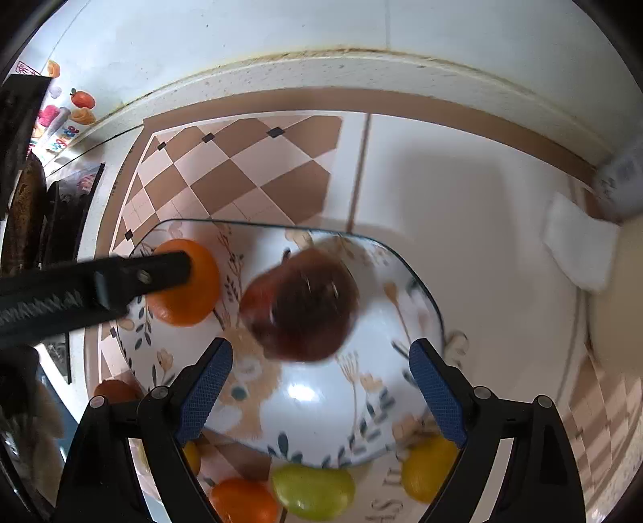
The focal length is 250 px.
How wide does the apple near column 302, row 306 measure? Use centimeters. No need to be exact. The physical width of the apple near column 302, row 306 comes out to 6 centimeters.
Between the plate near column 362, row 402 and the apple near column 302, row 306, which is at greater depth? Between the plate near column 362, row 402 and the apple near column 302, row 306, the greater distance from the camera belongs to the plate.
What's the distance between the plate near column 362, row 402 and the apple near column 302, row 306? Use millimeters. The vector from the plate near column 362, row 402 to the apple near column 302, row 306 has a length of 93 millimeters.
